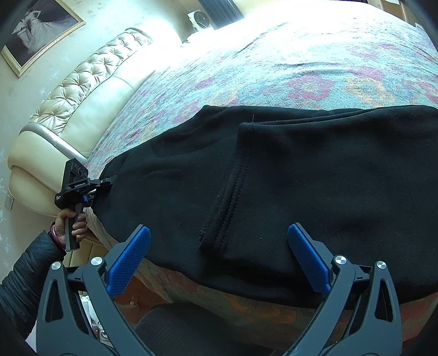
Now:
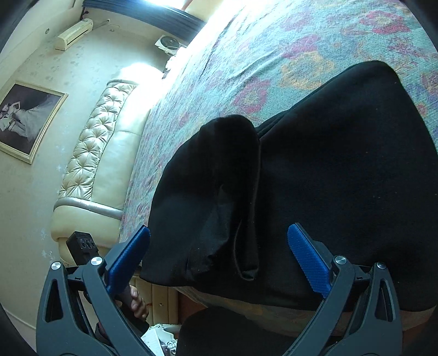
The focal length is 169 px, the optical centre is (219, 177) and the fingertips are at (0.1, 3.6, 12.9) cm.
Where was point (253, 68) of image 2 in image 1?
[314, 66]
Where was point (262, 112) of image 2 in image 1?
[323, 103]
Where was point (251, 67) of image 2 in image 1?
[311, 64]
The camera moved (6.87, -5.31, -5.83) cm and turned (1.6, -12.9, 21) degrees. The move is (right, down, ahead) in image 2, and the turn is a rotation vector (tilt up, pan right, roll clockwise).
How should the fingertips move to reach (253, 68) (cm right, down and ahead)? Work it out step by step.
Same point in image 1: (314, 66)
Lens distortion: too large to triangulate
Depth ≈ 23.9 cm
Right of the camera ≈ 5.8 cm
Down from the camera ≈ -18.4 cm
Offset = (right, down, depth) − fingertips = (5.8, -18.4, 23.9) − (0.1, 3.6, 12.9) = (5.7, -22.0, 11.0) cm
Would the fingertips close on that exact spot? no
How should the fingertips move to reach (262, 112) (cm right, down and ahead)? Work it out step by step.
Same point in image 1: (323, 103)
Lens distortion: too large to triangulate
Depth ≈ 20.0 cm
Right of the camera ≈ 5.4 cm
Down from the camera ≈ -8.3 cm
Offset = (right, down, depth) − fingertips = (5.4, -8.3, 20.0) − (0.1, 3.6, 12.9) = (5.3, -11.9, 7.1) cm
Would the fingertips close on that exact spot? no
